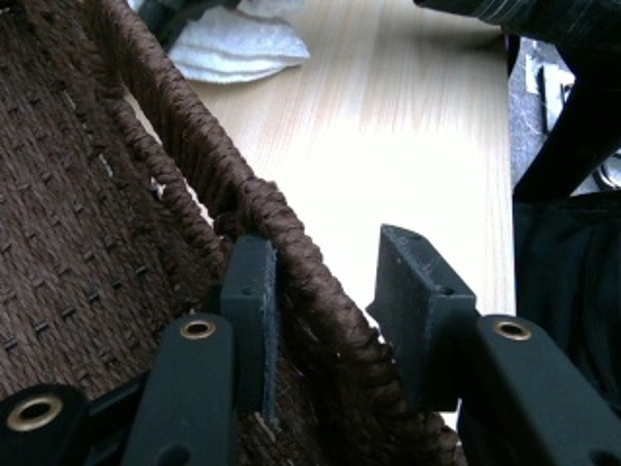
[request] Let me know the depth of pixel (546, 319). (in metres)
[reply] 0.316
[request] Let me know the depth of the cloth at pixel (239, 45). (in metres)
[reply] 0.264
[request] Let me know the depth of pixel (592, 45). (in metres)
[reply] 0.306
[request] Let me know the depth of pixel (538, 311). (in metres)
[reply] 0.321
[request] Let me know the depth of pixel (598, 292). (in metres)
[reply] 0.317
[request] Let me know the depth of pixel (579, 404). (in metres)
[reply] 0.057
